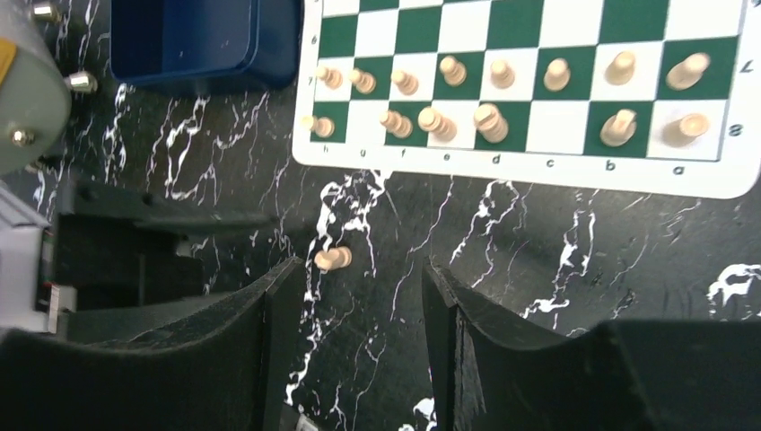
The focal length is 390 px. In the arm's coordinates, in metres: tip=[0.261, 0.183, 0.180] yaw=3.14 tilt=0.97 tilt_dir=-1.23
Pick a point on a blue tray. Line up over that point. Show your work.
Blue tray: pixel (194, 47)
Going straight down, the gripper lands at: (463, 244)
Error right in the picture ≈ -0.281 m
Error up in the picture ≈ 0.207 m
Picture right, in the arm's axes = (cos(yaw), sin(yaw)) = (cos(3.14), sin(3.14)) = (-1.000, 0.002)
Picture up, in the arm's axes = (-sin(yaw), cos(yaw)) = (-0.002, -1.000)
Move = error right × picture right + error up × picture up = -0.281 × (-1.000, 0.002) + 0.207 × (-0.002, -1.000) = (0.281, -0.208) m
New position = tip + move = (0.261, 0.183) + (0.281, -0.208) = (0.542, -0.025) m
Distance to move = √(0.281² + (-0.208)²) = 0.350 m
Lined up to begin with (within 0.02 m)? 0.350 ≥ 0.02, so no
